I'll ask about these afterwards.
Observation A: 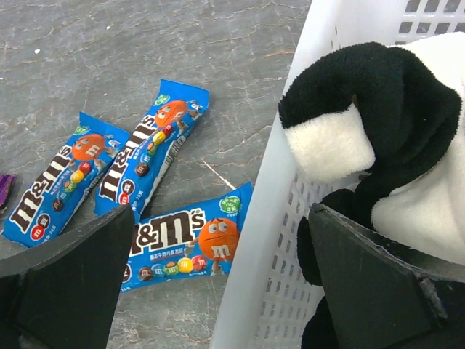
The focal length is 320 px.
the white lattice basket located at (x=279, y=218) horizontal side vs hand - Right.
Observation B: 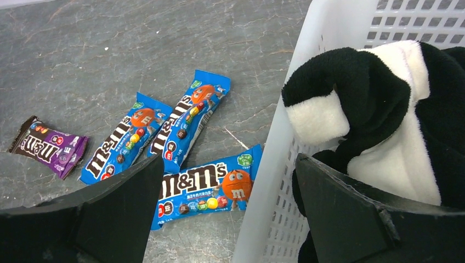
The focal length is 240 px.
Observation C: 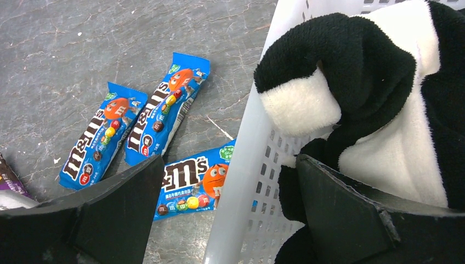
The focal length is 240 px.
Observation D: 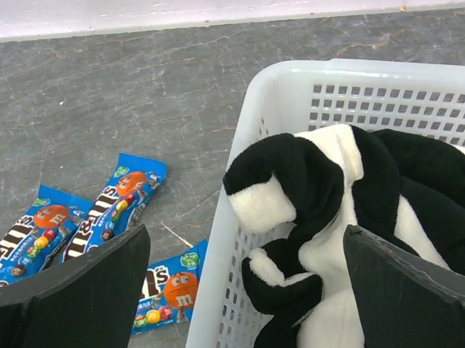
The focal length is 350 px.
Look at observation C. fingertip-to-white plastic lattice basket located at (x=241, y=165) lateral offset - Right: 0.7 cm.
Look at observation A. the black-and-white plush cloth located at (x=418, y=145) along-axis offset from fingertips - 2.4 cm.
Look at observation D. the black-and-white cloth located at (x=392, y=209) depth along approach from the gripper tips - 6.1 cm.
